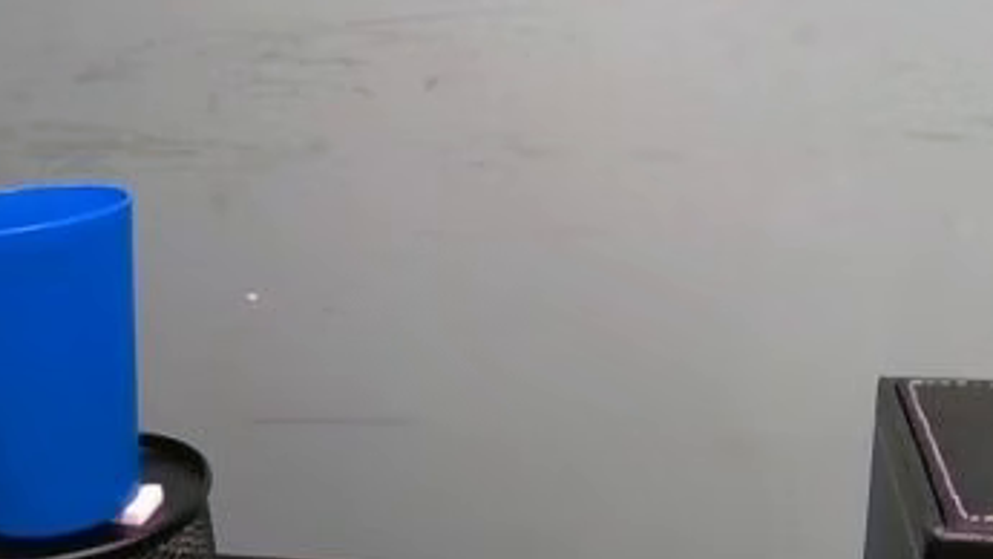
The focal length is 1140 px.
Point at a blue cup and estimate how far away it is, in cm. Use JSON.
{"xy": [15, 278], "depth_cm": 25.4}
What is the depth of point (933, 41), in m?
0.624
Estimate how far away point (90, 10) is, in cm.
74.6
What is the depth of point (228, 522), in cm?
84.4
